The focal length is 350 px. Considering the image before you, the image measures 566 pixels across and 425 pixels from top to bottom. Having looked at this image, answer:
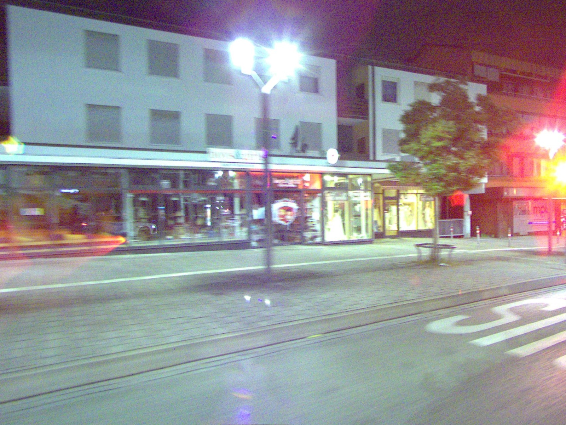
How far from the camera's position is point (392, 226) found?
22.5 metres

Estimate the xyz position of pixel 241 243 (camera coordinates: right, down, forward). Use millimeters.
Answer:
(-1649, 1161, 13518)

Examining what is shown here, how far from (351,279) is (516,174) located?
1032 inches

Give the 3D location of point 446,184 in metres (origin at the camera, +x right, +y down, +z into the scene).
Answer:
(4.77, -0.79, 10.49)

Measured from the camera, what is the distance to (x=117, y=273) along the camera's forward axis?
7.84 metres

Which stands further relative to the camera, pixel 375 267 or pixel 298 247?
pixel 298 247

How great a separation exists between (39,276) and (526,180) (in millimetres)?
31961

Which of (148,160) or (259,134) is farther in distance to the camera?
(148,160)

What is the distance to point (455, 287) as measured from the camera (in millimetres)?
6983

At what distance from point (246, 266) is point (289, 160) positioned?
5.84 meters

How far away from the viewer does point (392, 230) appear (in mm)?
22078

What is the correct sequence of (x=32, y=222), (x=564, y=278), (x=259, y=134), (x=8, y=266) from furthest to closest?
(x=32, y=222)
(x=564, y=278)
(x=8, y=266)
(x=259, y=134)

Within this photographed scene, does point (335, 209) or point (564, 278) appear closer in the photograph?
point (564, 278)

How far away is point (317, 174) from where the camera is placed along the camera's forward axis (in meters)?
15.3

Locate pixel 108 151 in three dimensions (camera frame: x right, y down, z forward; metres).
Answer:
(-5.51, -1.86, 10.72)

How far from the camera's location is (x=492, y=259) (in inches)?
465

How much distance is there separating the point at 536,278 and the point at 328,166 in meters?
8.10

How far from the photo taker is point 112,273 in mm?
7959

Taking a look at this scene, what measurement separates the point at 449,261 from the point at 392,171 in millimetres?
3272

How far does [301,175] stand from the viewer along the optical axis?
16379 millimetres

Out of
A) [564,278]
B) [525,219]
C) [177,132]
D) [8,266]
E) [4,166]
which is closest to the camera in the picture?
[8,266]

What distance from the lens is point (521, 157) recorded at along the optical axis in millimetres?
28482

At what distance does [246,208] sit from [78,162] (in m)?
6.02
